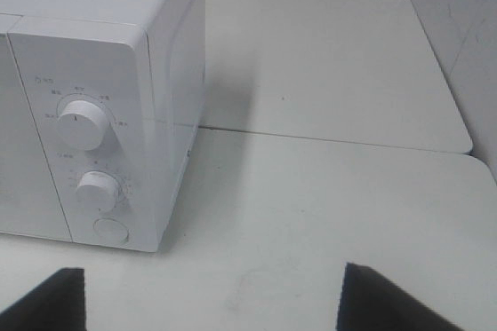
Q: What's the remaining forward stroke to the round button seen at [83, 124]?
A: ~229 millimetres
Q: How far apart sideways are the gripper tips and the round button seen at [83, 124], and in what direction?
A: 92 millimetres to the left
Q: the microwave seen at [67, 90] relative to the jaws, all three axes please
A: 105 millimetres to the left, 18 millimetres up and 240 millimetres forward
